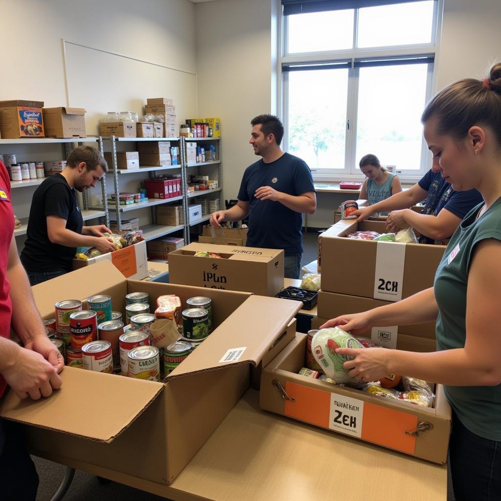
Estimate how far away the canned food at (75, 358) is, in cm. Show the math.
Opposite edges: (71, 348), (71, 367)
Physical span ~ 5.1 cm
Apparent span = 367 - 348 = 19 px
Focal length ~ 420 px
Distance from the camera = focal length * physical span / apparent span = 420 * 5.1 / 19 = 112.7 cm
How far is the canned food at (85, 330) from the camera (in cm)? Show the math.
Opposite edges: (81, 311), (81, 349)
Physical span ~ 10.6 cm
Apparent span = 349 - 311 = 38 px
Distance from the camera = focal length * physical span / apparent span = 420 * 10.6 / 38 = 117.2 cm
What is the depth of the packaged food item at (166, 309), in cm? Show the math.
Opposite edges: (177, 296), (177, 327)
Physical span ~ 10.1 cm
Apparent span = 327 - 296 = 31 px
Distance from the camera = focal length * physical span / apparent span = 420 * 10.1 / 31 = 136.8 cm
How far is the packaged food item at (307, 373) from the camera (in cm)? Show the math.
Opposite edges: (299, 370), (319, 376)
Physical span ~ 6.1 cm
Apparent span = sqrt((319 - 299)**2 + (376 - 370)**2) = 21 px
Distance from the camera = focal length * physical span / apparent span = 420 * 6.1 / 21 = 122.0 cm
